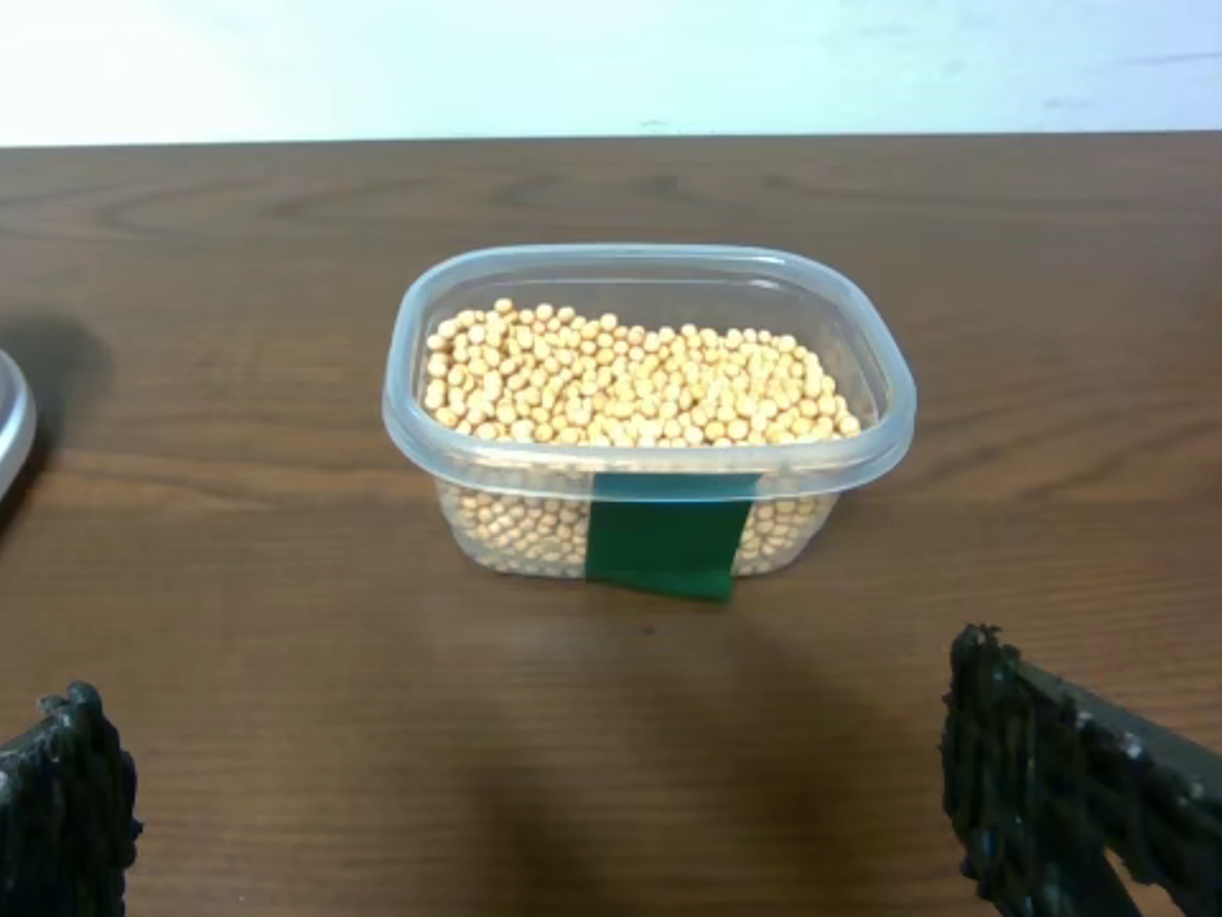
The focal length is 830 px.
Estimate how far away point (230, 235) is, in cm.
47.1
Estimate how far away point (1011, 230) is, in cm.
46.4
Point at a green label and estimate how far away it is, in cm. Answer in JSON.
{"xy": [668, 541], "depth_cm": 25.6}
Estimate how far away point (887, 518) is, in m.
0.305
